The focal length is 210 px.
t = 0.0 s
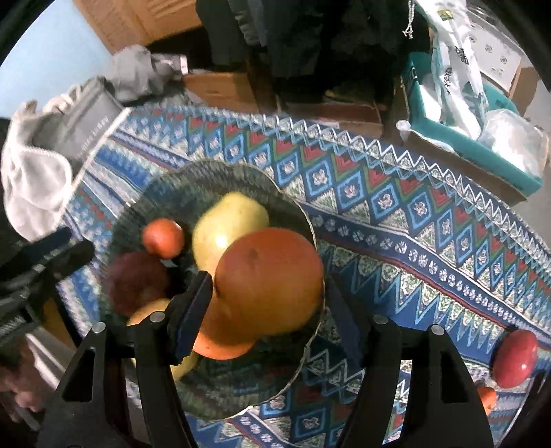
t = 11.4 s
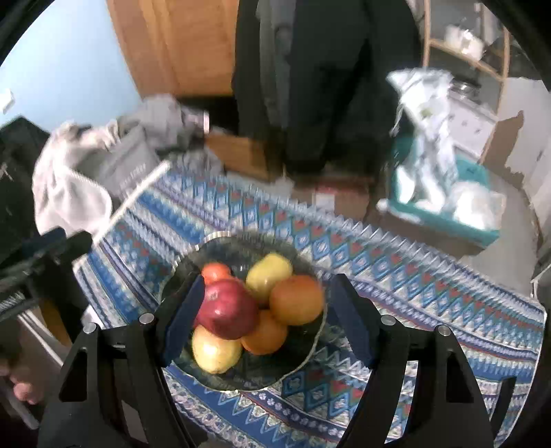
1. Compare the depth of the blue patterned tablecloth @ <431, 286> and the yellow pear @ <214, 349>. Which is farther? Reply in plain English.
It's the blue patterned tablecloth.
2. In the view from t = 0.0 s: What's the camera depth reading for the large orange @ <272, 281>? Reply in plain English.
It's about 10.3 cm away.
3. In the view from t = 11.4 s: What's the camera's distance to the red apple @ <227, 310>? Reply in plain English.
It's about 20.3 cm away.
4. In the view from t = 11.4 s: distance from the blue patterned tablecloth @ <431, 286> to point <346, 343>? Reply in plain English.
approx 17.7 cm
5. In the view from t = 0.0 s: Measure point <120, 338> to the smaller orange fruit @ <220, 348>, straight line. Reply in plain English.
Around 8.6 cm, point to point.
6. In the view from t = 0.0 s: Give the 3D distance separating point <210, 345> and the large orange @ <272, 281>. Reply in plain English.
I get 7.7 cm.
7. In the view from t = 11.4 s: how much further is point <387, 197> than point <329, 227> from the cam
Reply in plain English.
About 9.9 cm.
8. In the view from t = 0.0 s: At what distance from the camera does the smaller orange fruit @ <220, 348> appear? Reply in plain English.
Looks like 13.0 cm.
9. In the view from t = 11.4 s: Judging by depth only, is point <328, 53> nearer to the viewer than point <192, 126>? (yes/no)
Yes
